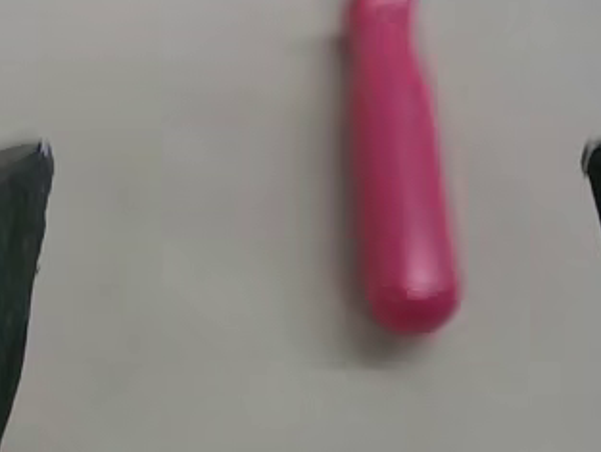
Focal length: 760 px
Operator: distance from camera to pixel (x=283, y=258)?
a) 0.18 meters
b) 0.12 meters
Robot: a
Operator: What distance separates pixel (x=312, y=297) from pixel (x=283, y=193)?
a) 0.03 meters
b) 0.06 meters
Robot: a
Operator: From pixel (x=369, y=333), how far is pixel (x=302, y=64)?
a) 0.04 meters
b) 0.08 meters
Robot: b
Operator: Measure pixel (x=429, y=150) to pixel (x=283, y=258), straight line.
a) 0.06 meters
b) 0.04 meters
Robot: b
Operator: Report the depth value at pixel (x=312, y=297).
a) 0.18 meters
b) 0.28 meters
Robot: a
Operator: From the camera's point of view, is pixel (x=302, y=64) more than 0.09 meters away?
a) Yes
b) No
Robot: a
